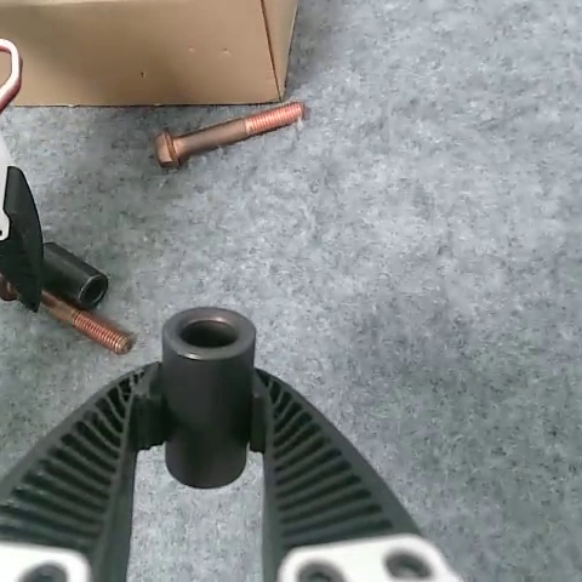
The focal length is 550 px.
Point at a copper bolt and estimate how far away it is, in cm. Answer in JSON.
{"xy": [173, 150], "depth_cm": 26.3}
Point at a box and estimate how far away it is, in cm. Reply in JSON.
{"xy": [90, 51], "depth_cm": 25.9}
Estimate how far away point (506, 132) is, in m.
0.247
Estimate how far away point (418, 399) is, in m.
0.212
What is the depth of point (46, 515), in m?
0.082
